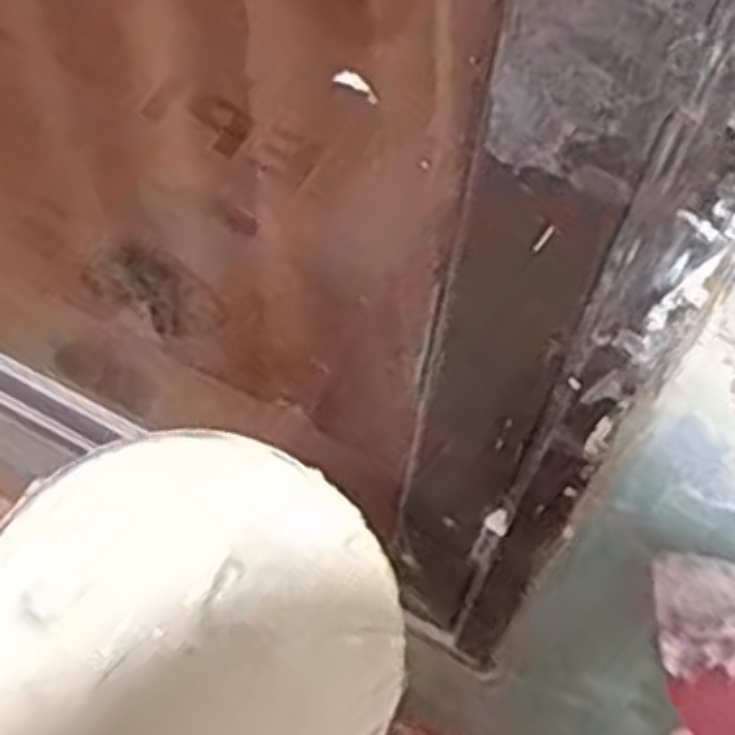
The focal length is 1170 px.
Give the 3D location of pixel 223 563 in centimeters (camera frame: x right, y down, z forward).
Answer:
(-5.1, 6.9, 41.4)

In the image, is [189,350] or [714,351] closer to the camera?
[714,351]

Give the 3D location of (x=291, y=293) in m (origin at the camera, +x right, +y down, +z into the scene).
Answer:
(-0.095, -0.093, 1.467)

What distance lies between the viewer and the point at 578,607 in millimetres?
1380

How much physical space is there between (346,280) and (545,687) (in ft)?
1.759

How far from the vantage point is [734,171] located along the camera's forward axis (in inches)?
16.73

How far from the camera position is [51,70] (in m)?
1.287

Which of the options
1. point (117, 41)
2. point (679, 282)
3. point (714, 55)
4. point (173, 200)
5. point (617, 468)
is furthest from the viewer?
point (173, 200)

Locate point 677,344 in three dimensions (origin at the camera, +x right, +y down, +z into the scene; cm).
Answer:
(13.7, -1.1, 52.6)

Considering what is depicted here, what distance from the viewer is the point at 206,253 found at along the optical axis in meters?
1.458

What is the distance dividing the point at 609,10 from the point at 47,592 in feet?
0.928

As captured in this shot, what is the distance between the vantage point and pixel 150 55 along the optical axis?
1.317 m

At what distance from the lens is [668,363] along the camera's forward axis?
543 mm

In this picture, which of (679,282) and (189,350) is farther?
(189,350)

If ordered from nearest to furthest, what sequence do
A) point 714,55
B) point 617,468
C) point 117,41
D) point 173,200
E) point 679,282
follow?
point 714,55
point 679,282
point 617,468
point 117,41
point 173,200

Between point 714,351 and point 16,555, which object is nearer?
point 16,555

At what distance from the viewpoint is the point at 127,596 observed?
41.4cm

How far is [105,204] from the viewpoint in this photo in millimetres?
1470

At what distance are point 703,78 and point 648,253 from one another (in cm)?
10.2

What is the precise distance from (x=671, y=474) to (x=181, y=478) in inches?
11.97

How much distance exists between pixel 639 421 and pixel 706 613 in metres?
0.108

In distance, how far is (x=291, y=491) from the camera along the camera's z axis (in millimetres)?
426

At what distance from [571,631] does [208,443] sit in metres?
1.018
